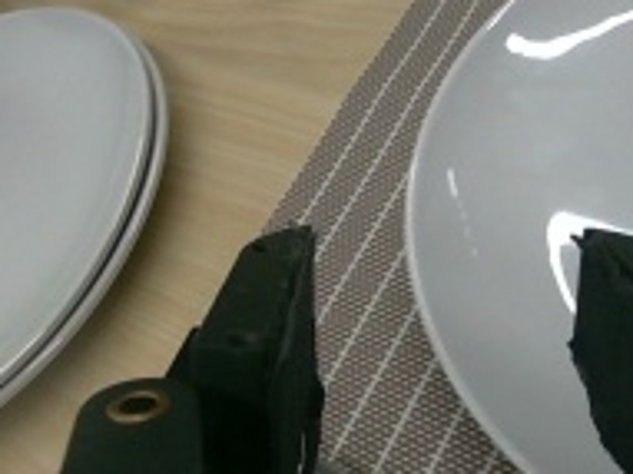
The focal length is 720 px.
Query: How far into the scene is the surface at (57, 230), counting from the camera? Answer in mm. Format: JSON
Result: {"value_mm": 270}
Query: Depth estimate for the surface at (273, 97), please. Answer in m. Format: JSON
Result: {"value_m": 0.271}
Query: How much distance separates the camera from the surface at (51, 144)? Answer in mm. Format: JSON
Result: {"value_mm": 299}
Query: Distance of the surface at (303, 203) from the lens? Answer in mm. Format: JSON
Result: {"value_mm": 239}
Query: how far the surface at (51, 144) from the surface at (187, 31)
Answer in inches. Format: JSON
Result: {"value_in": 2.9}
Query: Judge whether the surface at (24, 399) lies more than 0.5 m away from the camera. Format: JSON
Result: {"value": false}
